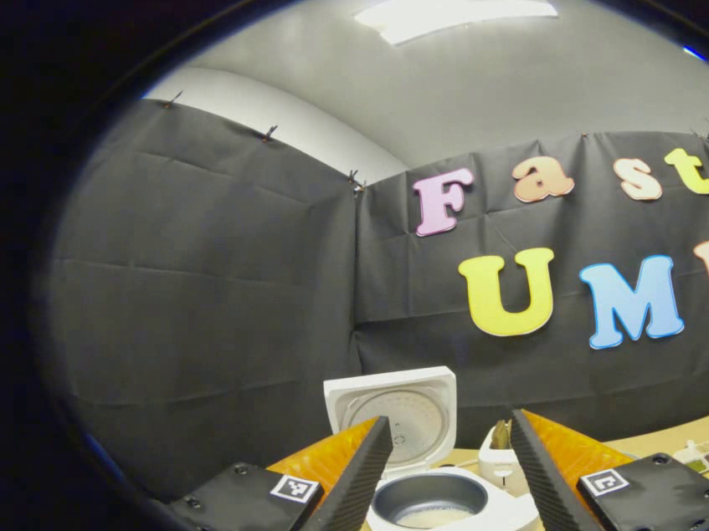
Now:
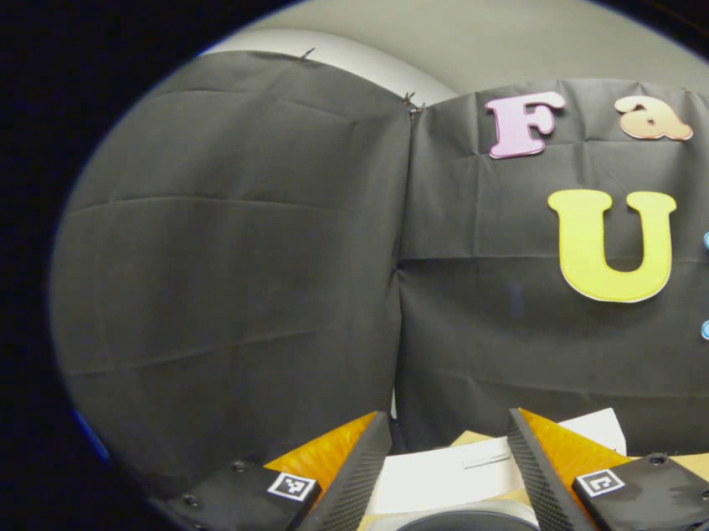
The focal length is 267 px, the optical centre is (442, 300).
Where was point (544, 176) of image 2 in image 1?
[456, 247]
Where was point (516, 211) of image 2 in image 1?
[437, 278]
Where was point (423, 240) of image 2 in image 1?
[371, 307]
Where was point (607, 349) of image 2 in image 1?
[517, 369]
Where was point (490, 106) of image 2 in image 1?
[417, 187]
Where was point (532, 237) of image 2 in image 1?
[450, 297]
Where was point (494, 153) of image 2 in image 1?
[419, 232]
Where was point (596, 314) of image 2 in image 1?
[505, 345]
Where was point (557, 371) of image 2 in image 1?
[483, 391]
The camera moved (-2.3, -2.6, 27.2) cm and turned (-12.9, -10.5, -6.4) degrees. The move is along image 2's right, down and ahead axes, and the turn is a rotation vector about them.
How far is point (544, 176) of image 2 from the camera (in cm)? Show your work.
In image 1: (456, 247)
Lens distortion: too large to triangulate
Estimated depth ~ 65.3 cm
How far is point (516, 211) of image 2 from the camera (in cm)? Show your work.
In image 1: (437, 278)
Lens distortion: too large to triangulate
Estimated depth ~ 69.8 cm
